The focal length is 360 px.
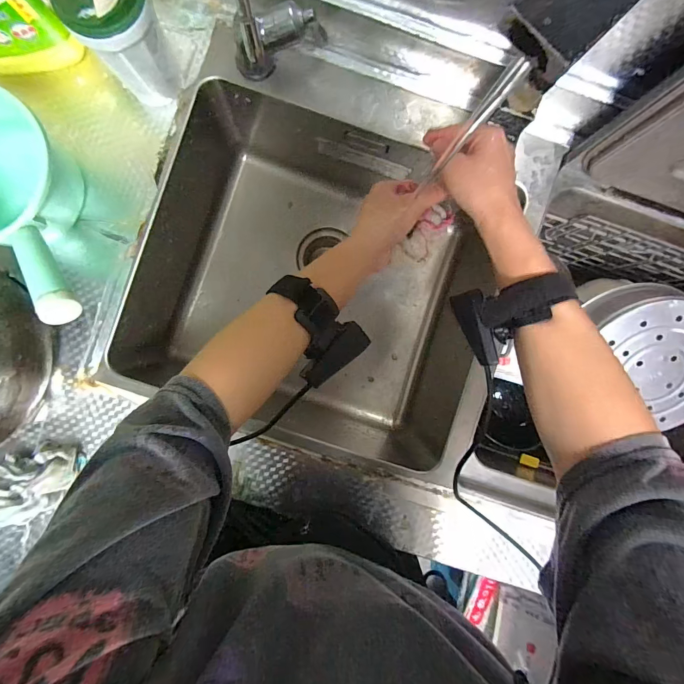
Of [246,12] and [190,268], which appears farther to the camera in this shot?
[190,268]

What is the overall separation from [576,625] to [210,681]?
0.674 ft

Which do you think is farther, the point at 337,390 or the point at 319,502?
the point at 337,390

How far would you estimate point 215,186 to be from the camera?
0.587m

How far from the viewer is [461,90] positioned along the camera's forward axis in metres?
0.477

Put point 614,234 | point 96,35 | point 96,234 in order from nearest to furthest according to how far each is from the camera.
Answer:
point 96,35 → point 96,234 → point 614,234

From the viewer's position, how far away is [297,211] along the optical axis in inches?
25.80

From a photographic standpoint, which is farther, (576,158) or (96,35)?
(576,158)

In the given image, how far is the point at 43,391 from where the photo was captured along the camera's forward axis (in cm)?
42.3

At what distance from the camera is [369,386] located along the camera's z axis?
2.216 feet

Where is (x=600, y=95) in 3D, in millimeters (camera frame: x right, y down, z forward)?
(306, -295, 426)

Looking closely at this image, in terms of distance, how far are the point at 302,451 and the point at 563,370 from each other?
32.2cm

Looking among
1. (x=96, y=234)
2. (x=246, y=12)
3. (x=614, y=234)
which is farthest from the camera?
(x=614, y=234)

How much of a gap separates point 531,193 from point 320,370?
38.4 centimetres

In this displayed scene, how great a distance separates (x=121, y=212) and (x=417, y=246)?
0.374 m

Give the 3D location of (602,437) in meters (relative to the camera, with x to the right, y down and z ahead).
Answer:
(0.173, 0.063, 0.253)

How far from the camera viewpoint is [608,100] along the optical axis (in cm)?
42.0

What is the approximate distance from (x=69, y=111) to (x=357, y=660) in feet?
2.088

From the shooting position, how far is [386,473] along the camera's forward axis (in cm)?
49.0

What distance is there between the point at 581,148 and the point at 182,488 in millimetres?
569

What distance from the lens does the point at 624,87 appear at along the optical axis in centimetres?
40.5

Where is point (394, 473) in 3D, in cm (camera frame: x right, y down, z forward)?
(6.8, 17.3, 49.2)

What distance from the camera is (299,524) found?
1.576 ft
